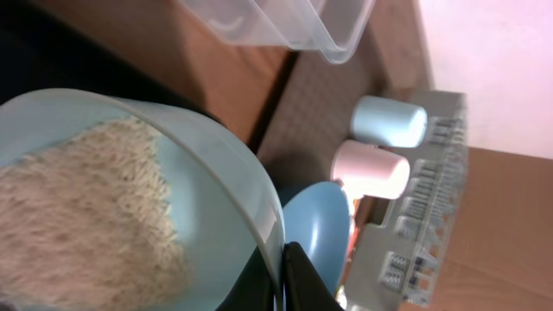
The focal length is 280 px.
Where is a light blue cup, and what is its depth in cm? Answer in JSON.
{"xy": [317, 220], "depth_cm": 35.7}
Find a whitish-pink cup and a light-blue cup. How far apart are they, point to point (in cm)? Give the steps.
Whitish-pink cup: at (371, 171), depth ≈ 36.6 cm
Light-blue cup: at (389, 120), depth ≈ 38.2 cm
Gap across the image ≈ 7.5 cm
Depth gap = 38.2 − 36.6 = 1.6 cm
Distance = √(gap across the image² + depth gap²) = √(7.5² + 1.6²) = 7.7 cm
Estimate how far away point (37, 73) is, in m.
0.136
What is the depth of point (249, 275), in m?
0.069
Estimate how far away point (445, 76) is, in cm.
68.9
